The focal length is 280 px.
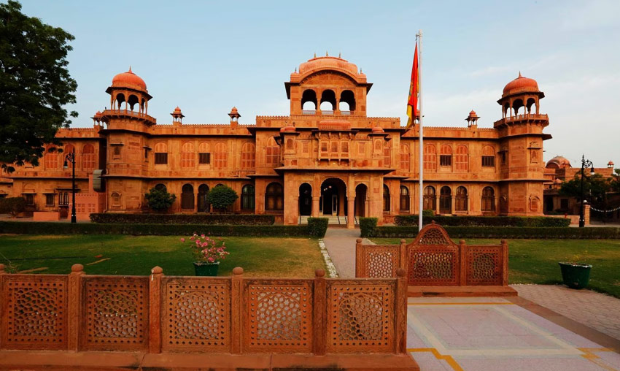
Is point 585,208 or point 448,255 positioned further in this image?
point 585,208

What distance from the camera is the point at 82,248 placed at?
1240cm

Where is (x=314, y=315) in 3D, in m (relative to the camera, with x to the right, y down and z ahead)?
(0.05, 1.71, 3.76)

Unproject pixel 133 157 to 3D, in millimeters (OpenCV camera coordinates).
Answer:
(-16471, -2626, 26609)

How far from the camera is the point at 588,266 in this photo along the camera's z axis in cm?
743

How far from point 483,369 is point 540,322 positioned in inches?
101

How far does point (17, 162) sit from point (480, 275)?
882 inches

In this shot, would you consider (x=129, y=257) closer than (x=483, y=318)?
No

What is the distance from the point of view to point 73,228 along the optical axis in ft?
55.7

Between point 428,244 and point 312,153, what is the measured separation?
15.4 meters

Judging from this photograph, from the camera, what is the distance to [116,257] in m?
10.6

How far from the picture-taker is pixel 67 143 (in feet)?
97.7

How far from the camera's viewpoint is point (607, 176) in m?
36.5

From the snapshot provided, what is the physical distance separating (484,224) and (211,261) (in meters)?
18.9

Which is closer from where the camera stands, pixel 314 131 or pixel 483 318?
pixel 483 318

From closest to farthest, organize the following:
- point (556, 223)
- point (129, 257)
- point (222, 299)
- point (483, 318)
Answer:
point (222, 299), point (483, 318), point (129, 257), point (556, 223)

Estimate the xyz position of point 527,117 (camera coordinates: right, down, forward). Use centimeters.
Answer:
(2050, -635, 2680)

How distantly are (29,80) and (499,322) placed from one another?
22.1 m

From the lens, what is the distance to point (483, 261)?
7.13 metres

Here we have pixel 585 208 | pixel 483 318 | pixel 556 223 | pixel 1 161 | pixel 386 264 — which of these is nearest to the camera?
pixel 483 318

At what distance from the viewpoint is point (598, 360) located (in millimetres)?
4141

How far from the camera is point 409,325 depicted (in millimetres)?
5223

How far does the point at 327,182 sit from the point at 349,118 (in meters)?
6.40
